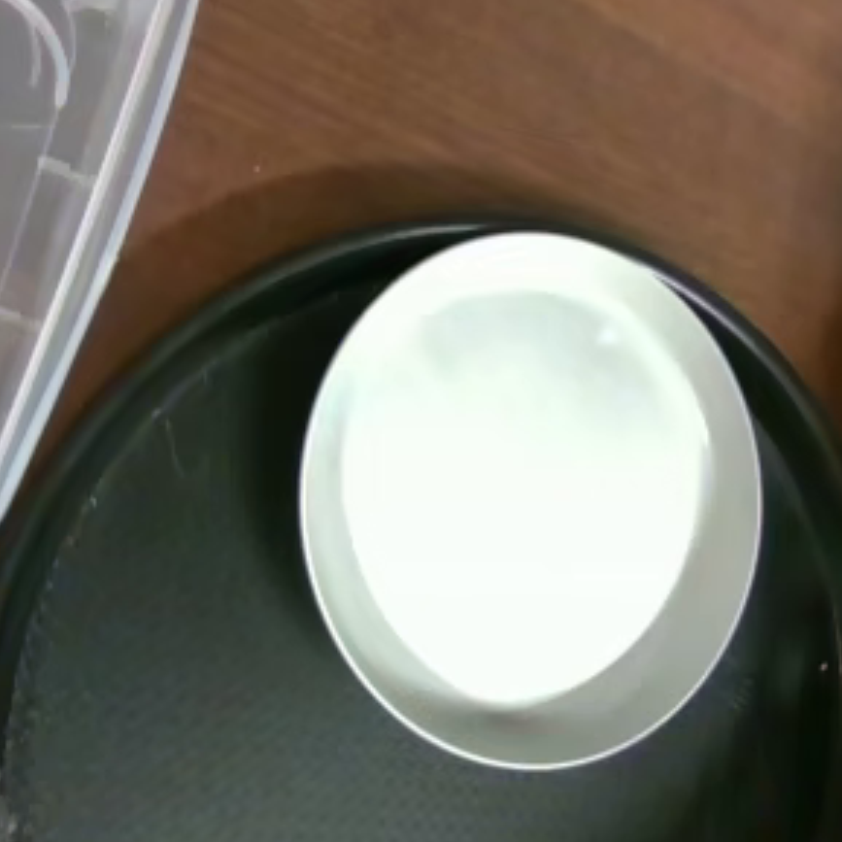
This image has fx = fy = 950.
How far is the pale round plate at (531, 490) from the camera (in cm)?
33.7
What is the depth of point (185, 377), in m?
0.296
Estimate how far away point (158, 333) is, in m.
0.297
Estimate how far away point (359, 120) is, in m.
0.333
